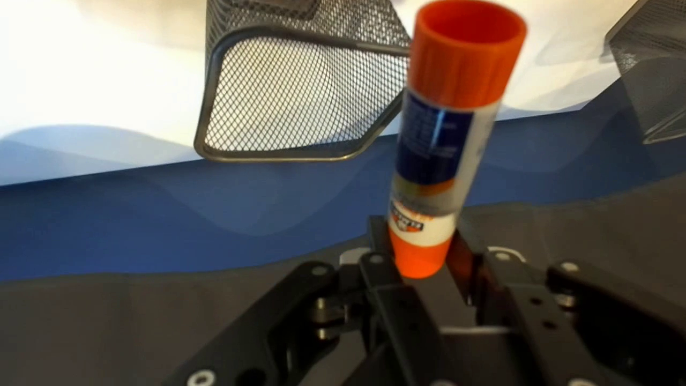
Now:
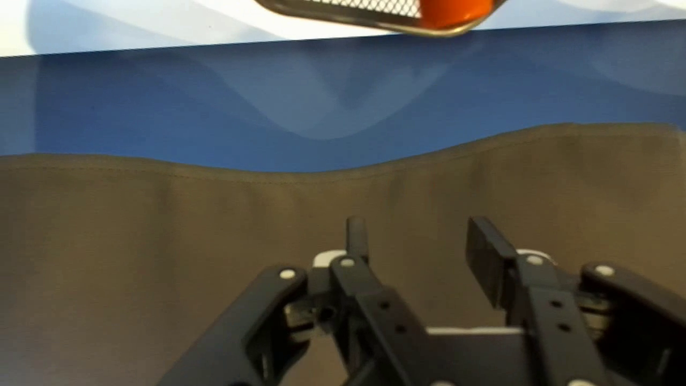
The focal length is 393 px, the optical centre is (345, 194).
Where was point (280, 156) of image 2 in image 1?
[226, 255]
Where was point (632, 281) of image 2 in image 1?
on the gripper
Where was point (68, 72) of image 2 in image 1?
[21, 200]
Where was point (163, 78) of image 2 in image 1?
[114, 197]
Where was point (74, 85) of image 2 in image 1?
[27, 211]
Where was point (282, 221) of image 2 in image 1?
[231, 313]
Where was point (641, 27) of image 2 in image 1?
[504, 123]
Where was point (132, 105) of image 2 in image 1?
[84, 224]
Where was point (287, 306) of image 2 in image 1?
on the gripper
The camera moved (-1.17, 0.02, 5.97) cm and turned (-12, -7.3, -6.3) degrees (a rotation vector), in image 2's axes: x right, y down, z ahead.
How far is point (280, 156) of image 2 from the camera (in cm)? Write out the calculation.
Match in image 1: (226, 255)
Lens distortion: small
Without the rotation = (226, 255) rotated by (12, 7.3, 6.3) degrees = (278, 161)
Disparity in y = 161 - 156 = 5 px, too small to triangulate
Depth by eye ~ 37.3 cm
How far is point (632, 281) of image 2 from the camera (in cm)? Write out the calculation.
Match in image 1: it moves with the camera, so can't triangulate
Depth by eye ~ 11.1 cm
